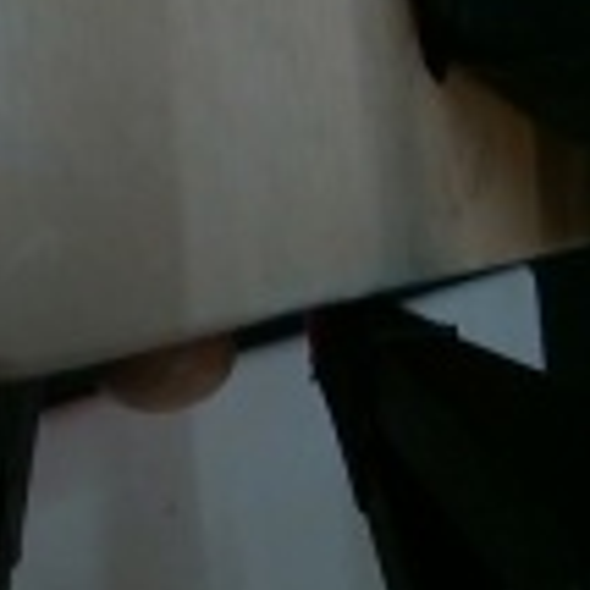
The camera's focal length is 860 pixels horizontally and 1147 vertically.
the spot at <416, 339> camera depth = 12.0 cm
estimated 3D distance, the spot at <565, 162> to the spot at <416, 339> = 5.9 cm
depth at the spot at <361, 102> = 11.1 cm
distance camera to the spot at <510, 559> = 9.2 cm
